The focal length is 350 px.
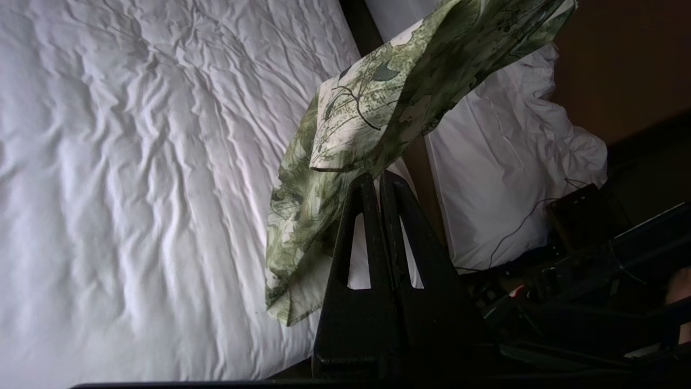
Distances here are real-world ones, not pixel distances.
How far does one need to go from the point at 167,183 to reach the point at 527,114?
5.648 feet

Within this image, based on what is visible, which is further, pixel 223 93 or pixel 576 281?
pixel 223 93

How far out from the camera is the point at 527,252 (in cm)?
155.1

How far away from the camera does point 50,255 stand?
1.704ft

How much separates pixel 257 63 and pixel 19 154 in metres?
0.56

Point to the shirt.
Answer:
(378, 107)

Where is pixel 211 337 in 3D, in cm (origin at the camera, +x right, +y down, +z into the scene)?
(-23.2, 24.1, 60.0)

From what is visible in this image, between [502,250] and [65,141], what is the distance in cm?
151.3

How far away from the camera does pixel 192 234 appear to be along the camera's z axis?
2.144ft

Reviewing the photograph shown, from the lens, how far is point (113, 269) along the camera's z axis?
1.827ft

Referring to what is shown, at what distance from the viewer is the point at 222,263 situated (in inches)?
26.02

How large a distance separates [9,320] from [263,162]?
1.650ft

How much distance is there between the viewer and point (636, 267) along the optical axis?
21.00 inches

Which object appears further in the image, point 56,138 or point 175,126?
point 175,126

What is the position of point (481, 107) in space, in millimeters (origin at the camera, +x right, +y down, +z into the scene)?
(618, -416, 1556)

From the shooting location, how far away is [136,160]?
0.65 metres

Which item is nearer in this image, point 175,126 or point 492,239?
point 175,126

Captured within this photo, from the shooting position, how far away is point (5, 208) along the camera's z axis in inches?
20.14
